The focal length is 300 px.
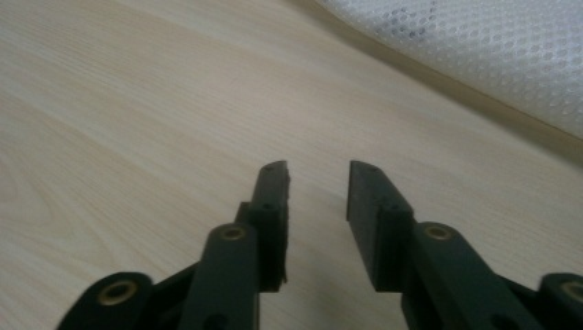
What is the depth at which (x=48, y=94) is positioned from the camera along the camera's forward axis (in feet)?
0.61

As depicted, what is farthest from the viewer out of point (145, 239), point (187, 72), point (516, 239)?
point (187, 72)

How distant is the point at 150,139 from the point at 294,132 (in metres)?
0.08

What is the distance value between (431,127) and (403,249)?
0.09 m

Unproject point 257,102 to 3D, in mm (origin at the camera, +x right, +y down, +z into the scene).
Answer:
(-18, -33, 159)

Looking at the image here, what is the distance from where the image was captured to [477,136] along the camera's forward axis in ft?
0.47

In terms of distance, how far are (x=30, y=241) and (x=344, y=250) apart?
16.8 cm

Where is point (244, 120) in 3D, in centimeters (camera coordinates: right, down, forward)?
(-2.5, -2.3, 15.8)

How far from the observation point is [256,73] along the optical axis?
16.5 centimetres

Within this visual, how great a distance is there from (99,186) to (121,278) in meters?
0.12

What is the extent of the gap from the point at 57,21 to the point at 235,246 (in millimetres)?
223

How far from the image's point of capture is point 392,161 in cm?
14.6

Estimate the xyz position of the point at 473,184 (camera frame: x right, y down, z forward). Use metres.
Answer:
(0.085, 0.009, 0.138)

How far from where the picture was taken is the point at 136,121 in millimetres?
171

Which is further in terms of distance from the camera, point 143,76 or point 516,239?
point 143,76

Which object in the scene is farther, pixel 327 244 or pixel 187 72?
pixel 187 72

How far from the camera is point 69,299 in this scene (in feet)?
0.49

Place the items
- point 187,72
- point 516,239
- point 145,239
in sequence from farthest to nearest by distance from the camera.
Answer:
point 187,72
point 145,239
point 516,239

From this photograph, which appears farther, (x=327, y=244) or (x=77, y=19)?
(x=77, y=19)

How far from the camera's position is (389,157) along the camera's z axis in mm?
146

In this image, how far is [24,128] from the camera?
7.05 inches

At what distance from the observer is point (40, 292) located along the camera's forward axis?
0.502ft

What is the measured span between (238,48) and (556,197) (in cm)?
17.4
